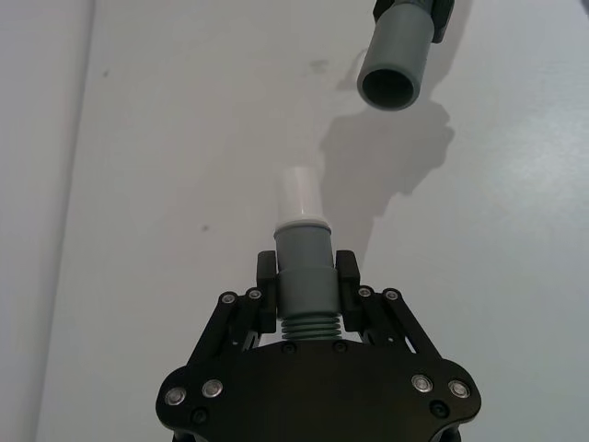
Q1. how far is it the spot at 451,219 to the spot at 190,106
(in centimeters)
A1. Approximately 24.1 cm

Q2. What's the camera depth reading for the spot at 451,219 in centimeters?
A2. Approximately 23.4 cm

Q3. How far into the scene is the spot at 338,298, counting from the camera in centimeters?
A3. Approximately 14.0 cm

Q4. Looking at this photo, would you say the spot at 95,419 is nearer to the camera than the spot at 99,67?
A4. Yes

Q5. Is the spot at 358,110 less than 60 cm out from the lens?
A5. Yes

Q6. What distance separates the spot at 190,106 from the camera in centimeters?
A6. Approximately 32.7 cm

